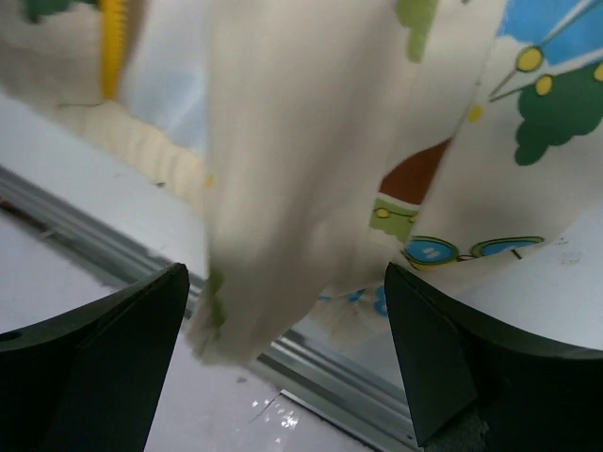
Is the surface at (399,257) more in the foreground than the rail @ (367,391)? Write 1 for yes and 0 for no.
1

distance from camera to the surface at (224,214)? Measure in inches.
5.2 in or so.

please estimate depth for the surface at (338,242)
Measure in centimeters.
The camera is 14.8 cm from the surface at (338,242).

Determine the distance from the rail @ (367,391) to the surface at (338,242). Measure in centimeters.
Straight line: 9.7 cm.

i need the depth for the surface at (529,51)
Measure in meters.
Approximately 0.103 m.

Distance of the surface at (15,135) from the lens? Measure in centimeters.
Around 21.3 cm.

